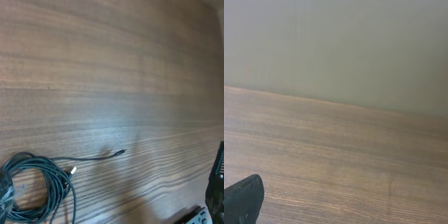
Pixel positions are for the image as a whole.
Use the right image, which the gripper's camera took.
Work out how far the wall located at (364, 50) is from the spot at pixel (337, 95).
A: 16 cm
B: 9 cm

A

Which of these is closer to the viewer: the spot at pixel (300, 19) or the spot at pixel (367, 167)?
A: the spot at pixel (300, 19)
B: the spot at pixel (367, 167)

B

please estimate depth for the wall located at (364, 50)
A: 57 cm
B: 80 cm

A

Any idea how far the spot at pixel (447, 169) is from the spot at pixel (439, 124)?
A: 40 cm
B: 21 cm

B

Give me the depth of the spot at pixel (337, 95).
A: 64 cm
B: 33 cm

A

How far is it from the spot at pixel (358, 214) over to the spot at pixel (300, 19)?
A: 50 cm
B: 93 cm

A

